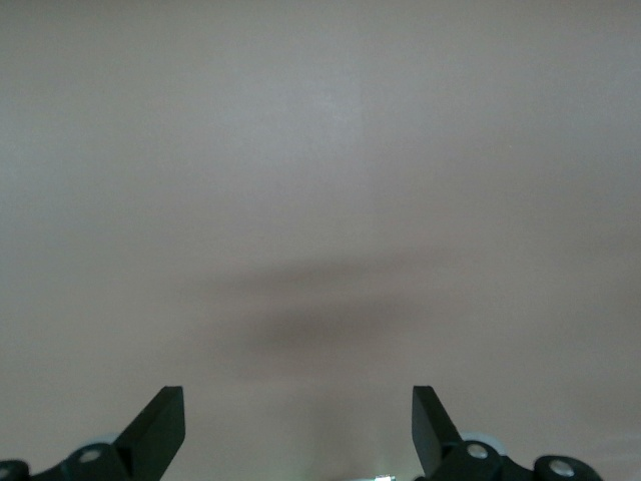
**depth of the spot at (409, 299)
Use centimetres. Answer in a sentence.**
It's roughly 59.3cm from the lens.

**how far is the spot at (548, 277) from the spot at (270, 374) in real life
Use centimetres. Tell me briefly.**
Best guess: 45.3cm.

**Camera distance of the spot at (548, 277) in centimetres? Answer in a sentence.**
It's about 58.5cm away.

